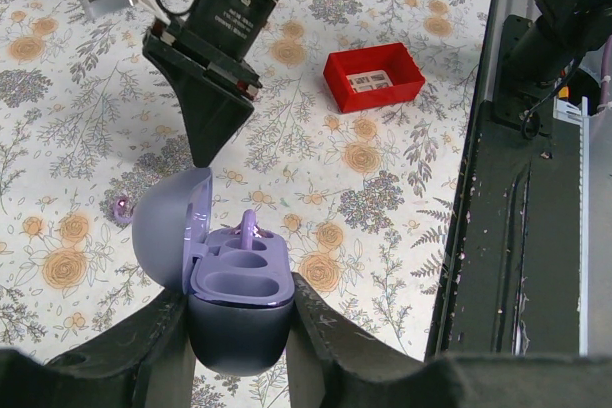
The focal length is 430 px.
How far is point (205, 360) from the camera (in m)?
0.116
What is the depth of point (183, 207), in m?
0.114
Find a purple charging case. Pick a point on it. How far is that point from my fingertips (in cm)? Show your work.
Where the fingertips would meet: pixel (240, 281), depth ≈ 14.9 cm
Purple charging case: pixel (234, 278), depth ≈ 11.2 cm
Ahead = object depth - fingertip depth = 11.2 - 14.9 = -3.7 cm
Right of the fingertips ≈ -0.1 cm
Down from the fingertips ≈ -0.5 cm
Distance = sqrt(ahead^2 + right^2 + down^2) = sqrt((-3.7)^2 + (-0.1)^2 + (-0.5)^2) = 3.7 cm
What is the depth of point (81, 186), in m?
0.432
